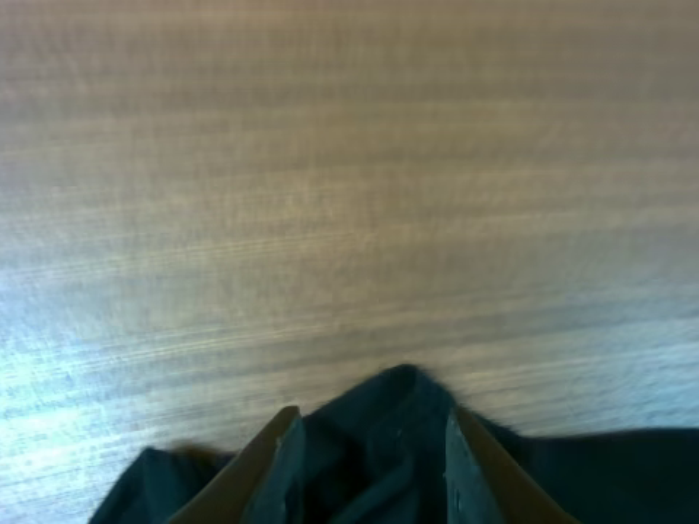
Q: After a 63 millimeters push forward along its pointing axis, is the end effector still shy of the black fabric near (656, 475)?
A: Yep.
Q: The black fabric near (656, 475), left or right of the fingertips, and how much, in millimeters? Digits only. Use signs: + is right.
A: 131
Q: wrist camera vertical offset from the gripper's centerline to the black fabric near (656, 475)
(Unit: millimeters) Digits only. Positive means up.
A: -115
